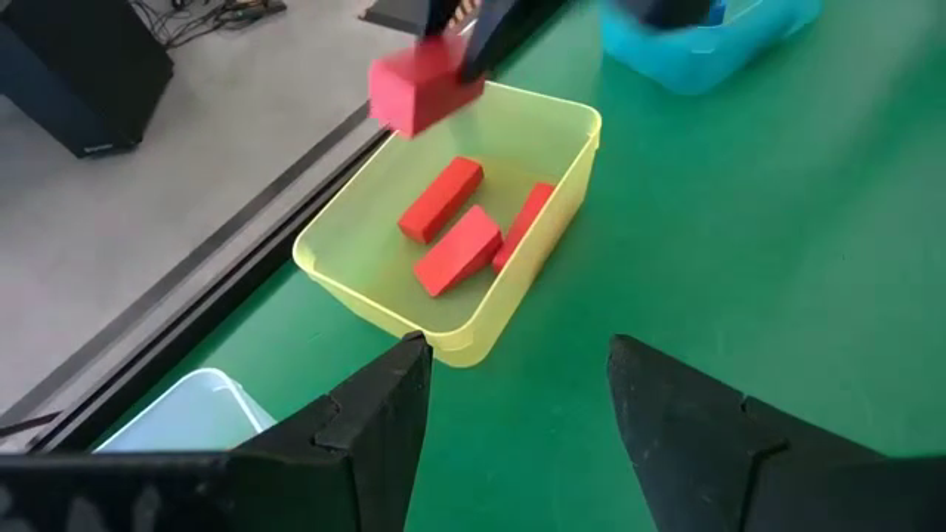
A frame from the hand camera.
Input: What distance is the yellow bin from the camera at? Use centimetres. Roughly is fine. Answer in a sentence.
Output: The depth at the yellow bin is 35 centimeters.
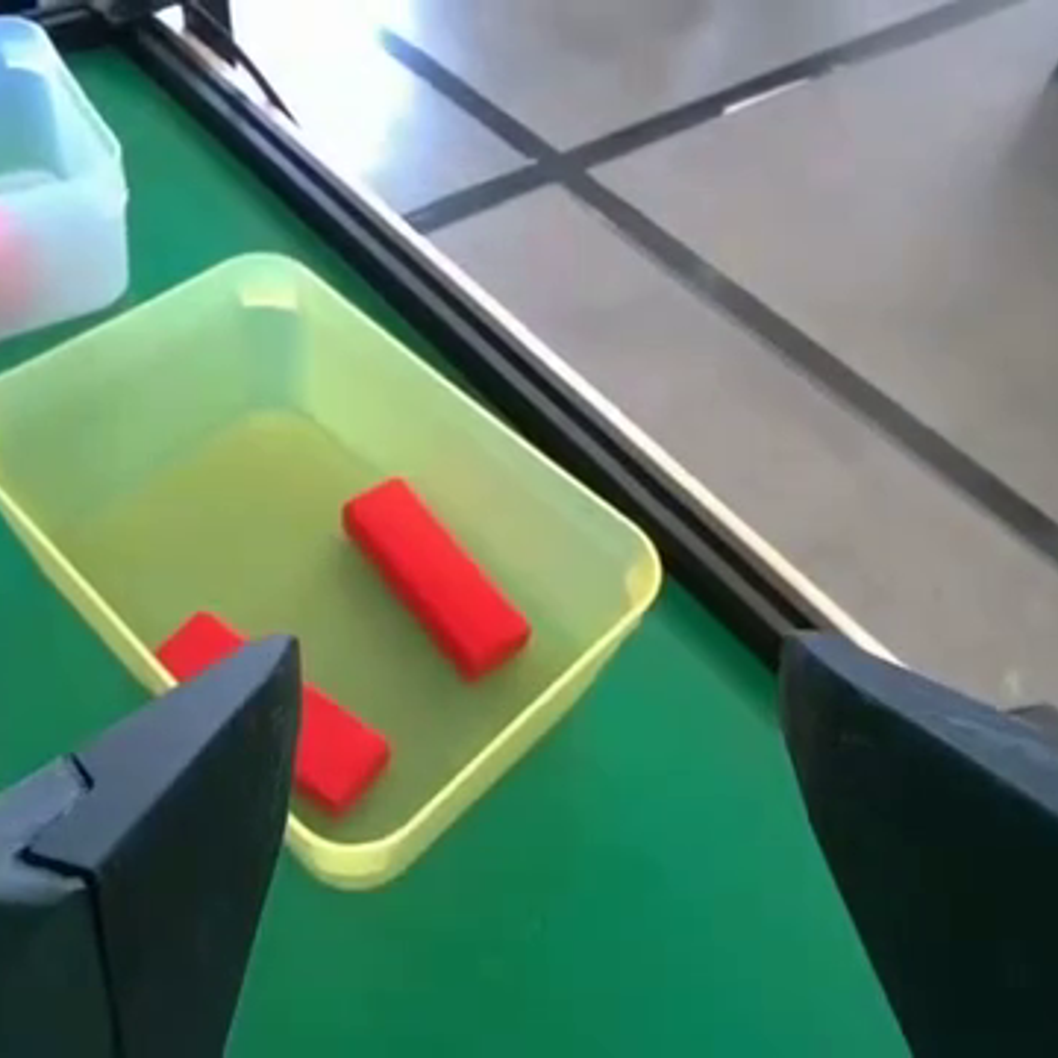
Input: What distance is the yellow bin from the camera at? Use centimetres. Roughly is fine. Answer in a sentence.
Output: The depth at the yellow bin is 35 centimeters.
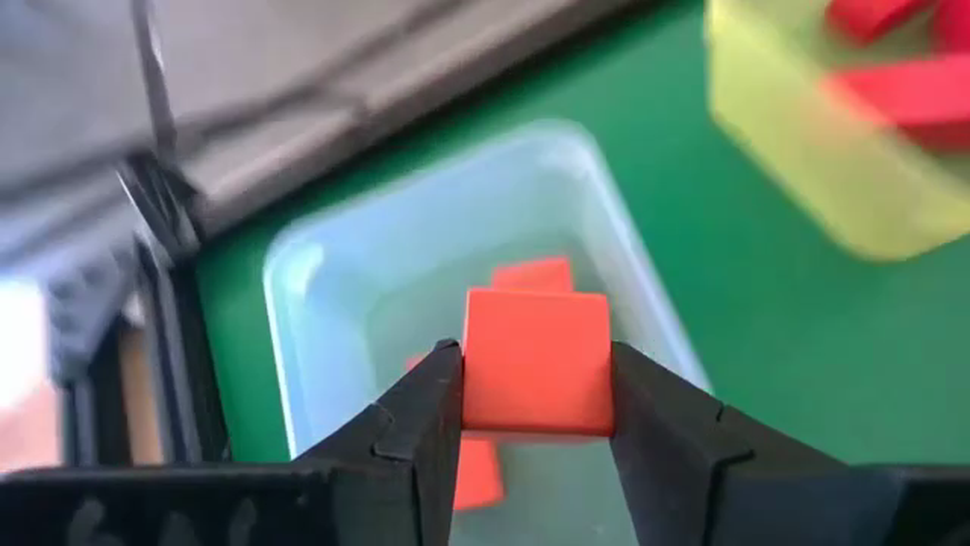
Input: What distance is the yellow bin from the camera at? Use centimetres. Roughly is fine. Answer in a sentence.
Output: The depth at the yellow bin is 16 centimeters.
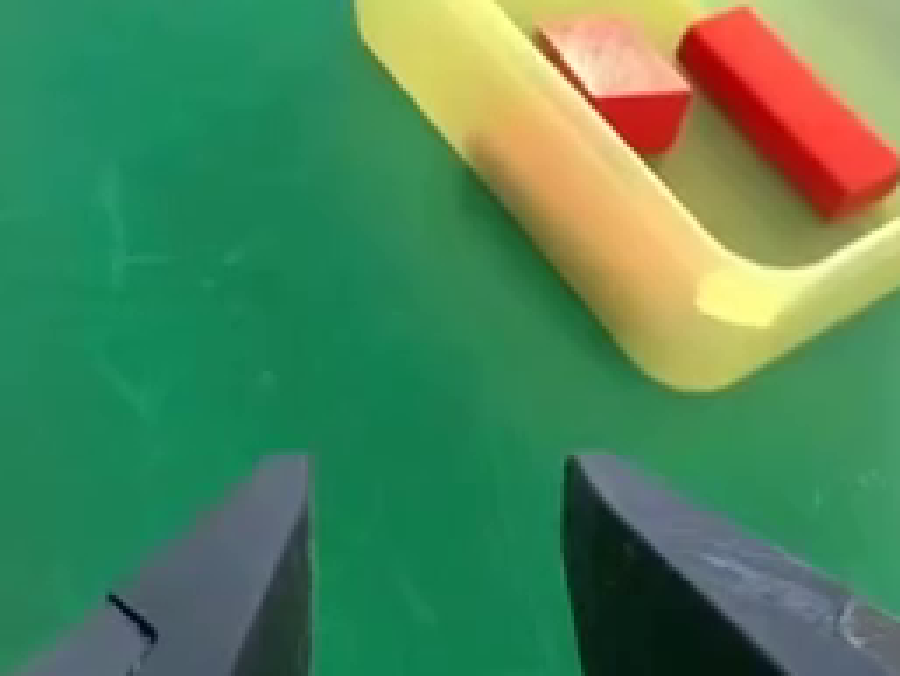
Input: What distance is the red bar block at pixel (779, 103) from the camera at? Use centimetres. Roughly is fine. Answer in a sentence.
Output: The depth at the red bar block at pixel (779, 103) is 33 centimeters.
